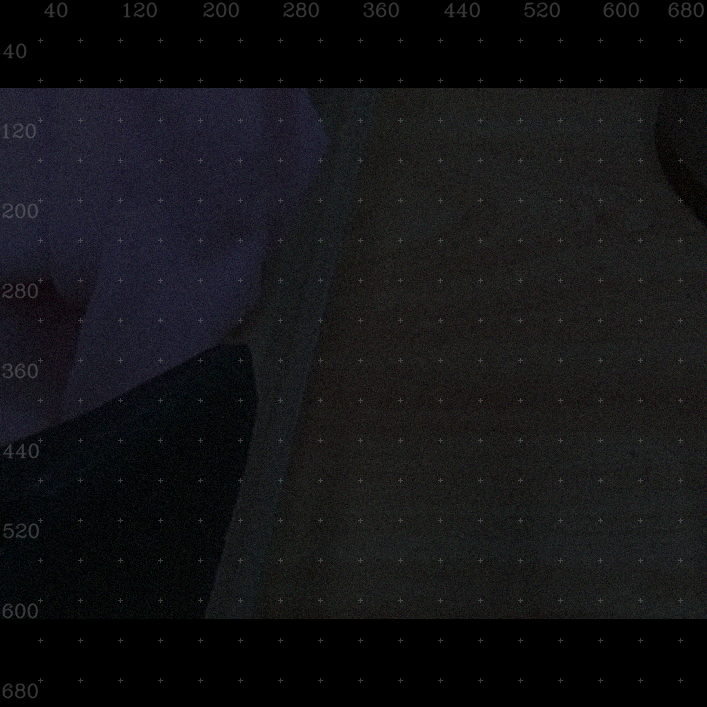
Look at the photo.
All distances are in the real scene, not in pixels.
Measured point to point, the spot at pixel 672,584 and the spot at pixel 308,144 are 13.9 cm apart.
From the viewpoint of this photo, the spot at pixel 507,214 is 27.8 cm away.
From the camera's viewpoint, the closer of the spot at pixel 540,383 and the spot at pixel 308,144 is the spot at pixel 308,144.
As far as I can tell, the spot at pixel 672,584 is 21.5 cm from the camera.
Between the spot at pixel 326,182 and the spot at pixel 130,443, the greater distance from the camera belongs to the spot at pixel 326,182.
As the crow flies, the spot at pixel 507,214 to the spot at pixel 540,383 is 6.3 cm.
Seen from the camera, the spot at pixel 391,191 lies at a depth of 28.5 cm.
